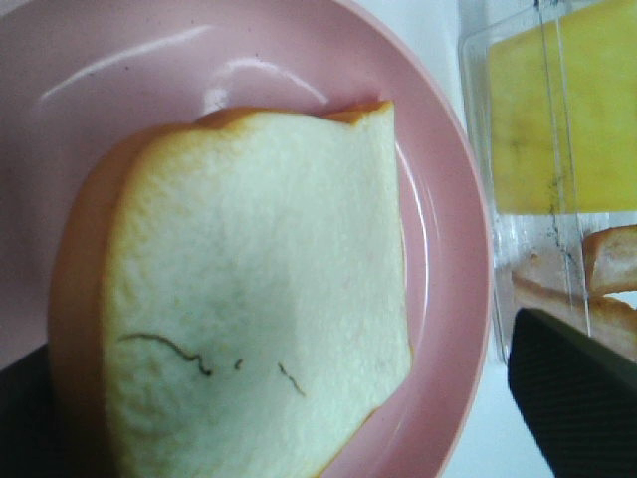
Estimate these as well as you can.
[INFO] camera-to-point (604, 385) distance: 3 inches.
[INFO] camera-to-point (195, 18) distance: 6 inches.
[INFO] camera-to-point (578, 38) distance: 7 inches.
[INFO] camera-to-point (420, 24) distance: 9 inches.
